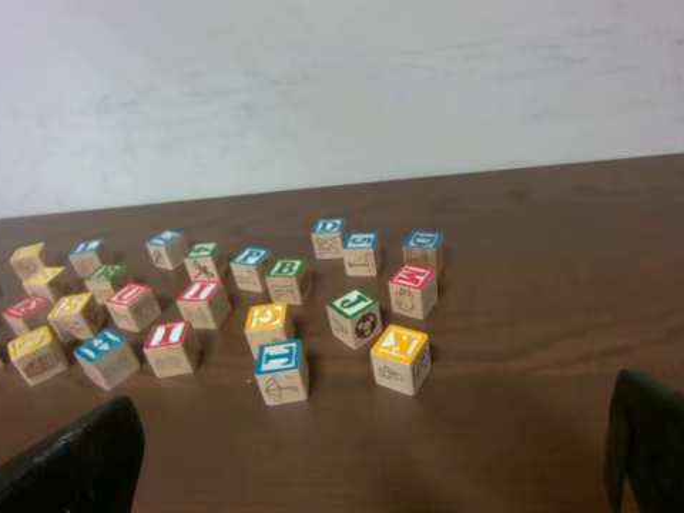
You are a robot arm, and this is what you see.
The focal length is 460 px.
Question: Is the separation between the spot at pixel (599, 439) and the camera under 60 cm? Yes or no?
Answer: yes

Question: Is the spot at pixel (252, 328) further away from the camera than the spot at pixel (168, 194)? Yes or no?
Answer: no

Question: depth check: the spot at pixel (2, 91) vs the spot at pixel (483, 368), which is farther
Tell me briefly.
Answer: The spot at pixel (2, 91) is farther.

Question: Give the depth of the spot at pixel (104, 64) relative to the camera. Tell me briefly.
Answer: Estimated at 58.7 cm.

